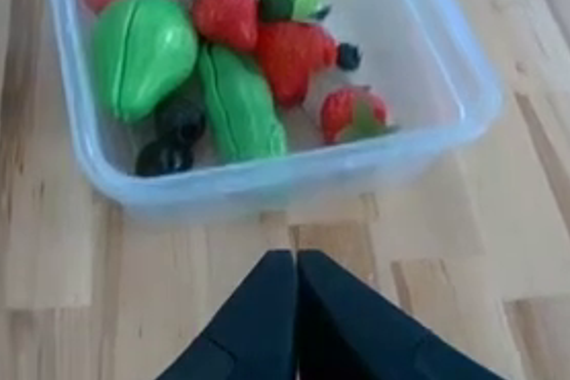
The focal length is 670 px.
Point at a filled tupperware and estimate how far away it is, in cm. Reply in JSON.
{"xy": [267, 25], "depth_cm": 33.6}
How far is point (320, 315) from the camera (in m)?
0.08
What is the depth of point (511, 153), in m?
0.34
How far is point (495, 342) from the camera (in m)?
0.29
